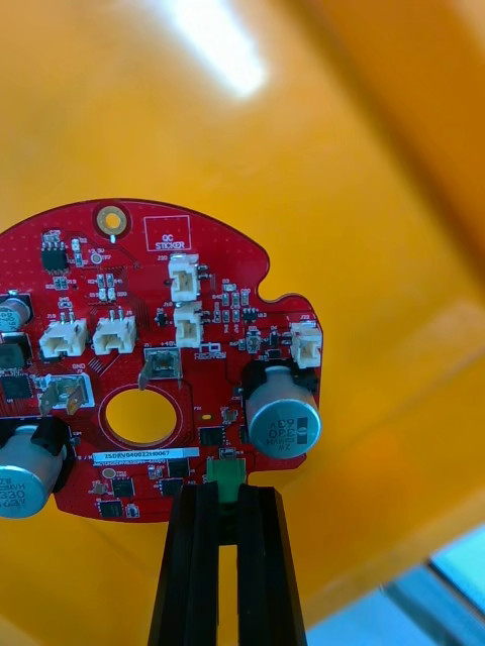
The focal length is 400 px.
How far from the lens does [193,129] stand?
17.5 cm

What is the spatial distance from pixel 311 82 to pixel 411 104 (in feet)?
0.14

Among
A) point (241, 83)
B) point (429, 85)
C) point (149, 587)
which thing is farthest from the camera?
point (149, 587)

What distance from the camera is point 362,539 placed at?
173mm

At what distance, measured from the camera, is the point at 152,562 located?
24.7cm

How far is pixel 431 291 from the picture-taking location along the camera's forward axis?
198 mm

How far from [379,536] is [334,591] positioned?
0.105ft

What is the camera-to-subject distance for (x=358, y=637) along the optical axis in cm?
26.6

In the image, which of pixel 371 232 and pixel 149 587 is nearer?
pixel 371 232

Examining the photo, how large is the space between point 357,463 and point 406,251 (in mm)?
113

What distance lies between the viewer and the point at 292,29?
16.5cm

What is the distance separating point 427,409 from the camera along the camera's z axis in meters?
0.20

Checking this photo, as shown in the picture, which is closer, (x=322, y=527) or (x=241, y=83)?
(x=241, y=83)

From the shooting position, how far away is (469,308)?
200 mm

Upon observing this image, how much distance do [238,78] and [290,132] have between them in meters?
0.03

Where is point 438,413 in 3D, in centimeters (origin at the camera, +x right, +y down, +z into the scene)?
(10.2, 5.0, 19.7)

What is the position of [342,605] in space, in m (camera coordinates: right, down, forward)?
(0.048, 0.128, 0.171)

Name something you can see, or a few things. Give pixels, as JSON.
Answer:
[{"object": "round red circuit board", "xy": [152, 323]}]
